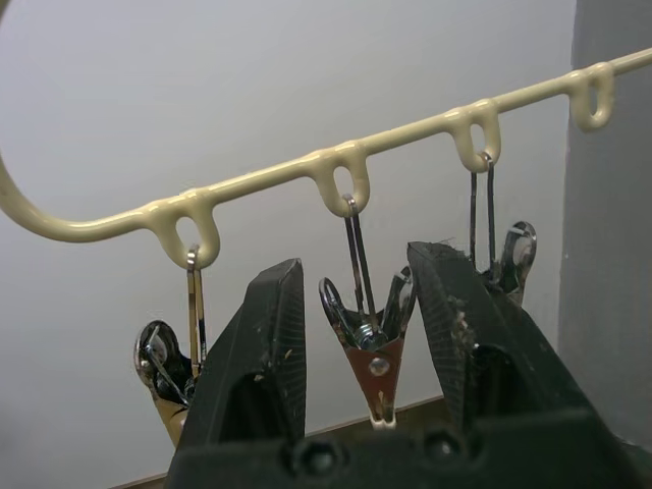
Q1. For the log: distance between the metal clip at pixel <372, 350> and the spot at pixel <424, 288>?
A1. 0.044 m

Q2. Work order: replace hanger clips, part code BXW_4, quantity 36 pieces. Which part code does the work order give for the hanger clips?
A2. The work order gives the part code BXW_4.

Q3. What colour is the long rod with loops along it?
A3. Cream or pale yellow

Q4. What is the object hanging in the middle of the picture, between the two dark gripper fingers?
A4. It is a clip hanging from a loop on the rod.

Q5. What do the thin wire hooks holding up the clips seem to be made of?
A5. They seem to be made of metal.

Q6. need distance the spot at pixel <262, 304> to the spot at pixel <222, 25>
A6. 0.732 m

